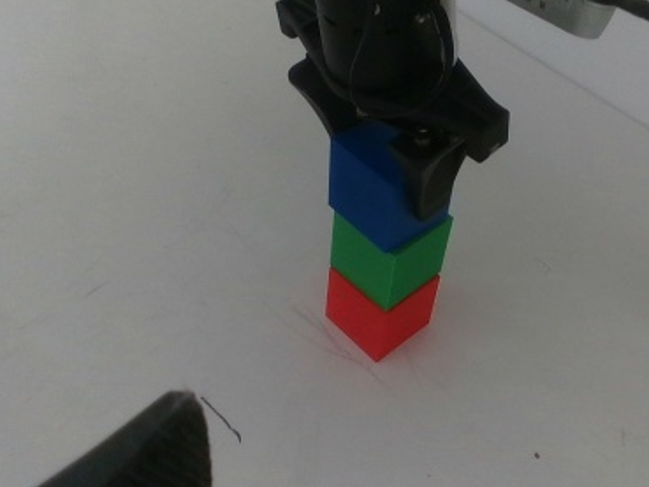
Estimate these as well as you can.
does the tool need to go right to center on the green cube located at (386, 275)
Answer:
No.
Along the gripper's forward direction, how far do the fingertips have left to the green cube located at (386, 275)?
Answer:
315 mm.
